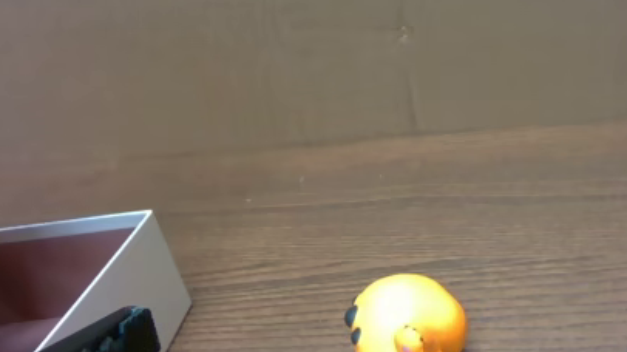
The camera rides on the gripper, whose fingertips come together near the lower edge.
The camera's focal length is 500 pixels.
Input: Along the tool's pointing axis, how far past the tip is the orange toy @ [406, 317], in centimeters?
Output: about 14.3 cm
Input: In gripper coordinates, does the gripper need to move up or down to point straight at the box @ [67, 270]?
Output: down
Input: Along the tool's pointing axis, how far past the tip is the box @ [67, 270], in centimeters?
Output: about 25.6 cm
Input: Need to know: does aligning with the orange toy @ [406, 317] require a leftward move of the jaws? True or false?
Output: false
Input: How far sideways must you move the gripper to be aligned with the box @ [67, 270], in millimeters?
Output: 263 mm to the left
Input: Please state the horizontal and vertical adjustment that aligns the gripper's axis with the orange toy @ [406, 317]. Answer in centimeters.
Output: 1.1 cm to the right and 12.6 cm down
